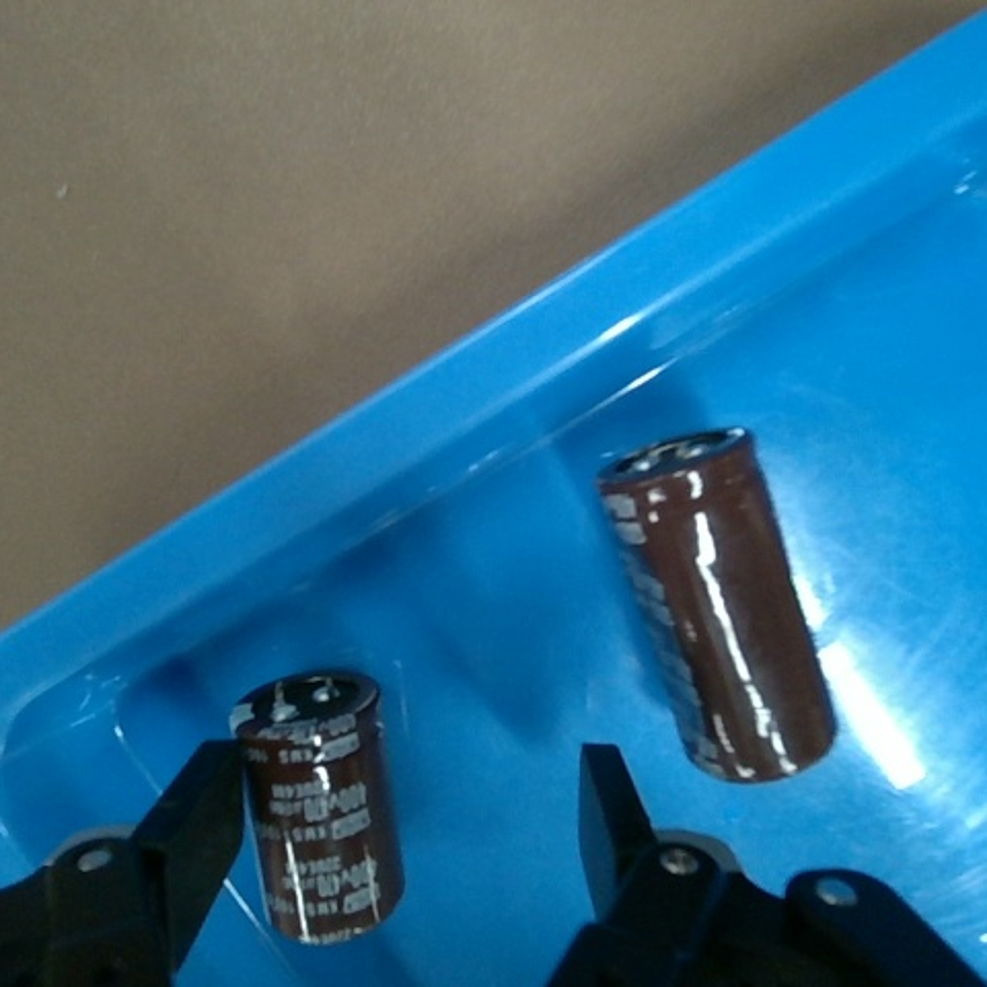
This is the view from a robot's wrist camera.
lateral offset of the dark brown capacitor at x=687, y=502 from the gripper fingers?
5.0cm to the right
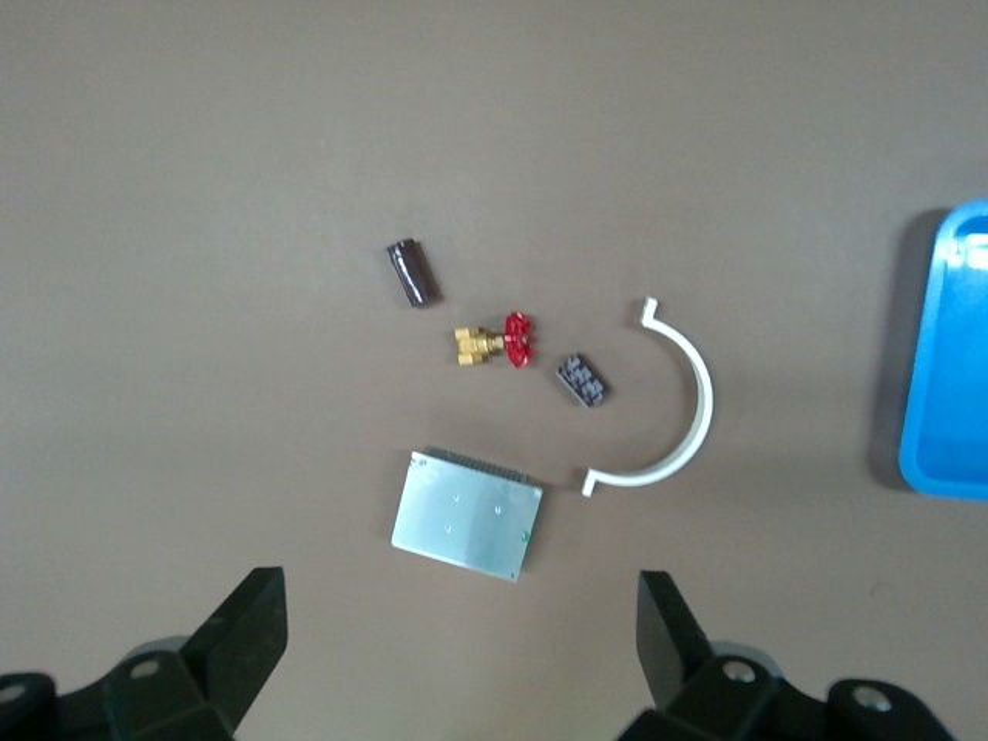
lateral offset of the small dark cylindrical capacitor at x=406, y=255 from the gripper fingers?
7.7cm to the left
